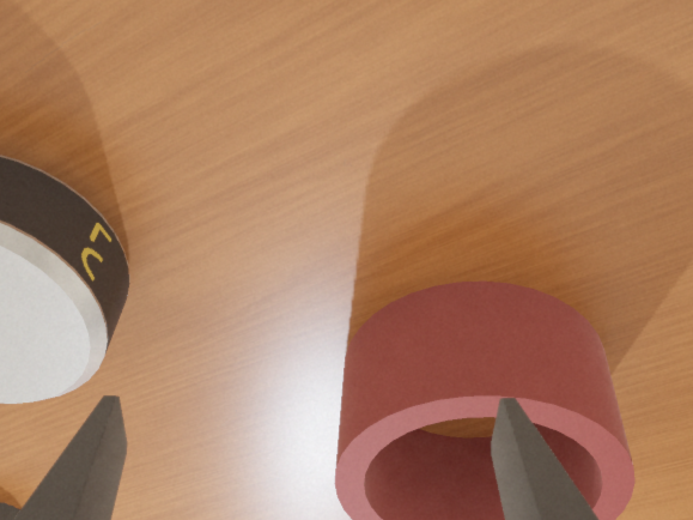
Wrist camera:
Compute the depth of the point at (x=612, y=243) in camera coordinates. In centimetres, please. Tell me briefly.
I'd estimate 24.7 cm.
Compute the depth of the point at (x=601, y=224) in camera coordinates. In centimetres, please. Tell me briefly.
I'd estimate 24.2 cm.
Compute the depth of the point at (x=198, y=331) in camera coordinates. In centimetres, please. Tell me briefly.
I'd estimate 28.5 cm.
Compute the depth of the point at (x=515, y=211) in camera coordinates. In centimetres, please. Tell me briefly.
I'd estimate 24.1 cm.
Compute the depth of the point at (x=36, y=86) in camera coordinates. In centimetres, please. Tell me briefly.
I'd estimate 22.2 cm.
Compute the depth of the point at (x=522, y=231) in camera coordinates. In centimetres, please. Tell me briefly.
I'd estimate 24.6 cm.
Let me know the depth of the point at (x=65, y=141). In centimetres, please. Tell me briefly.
23.4 cm from the camera.
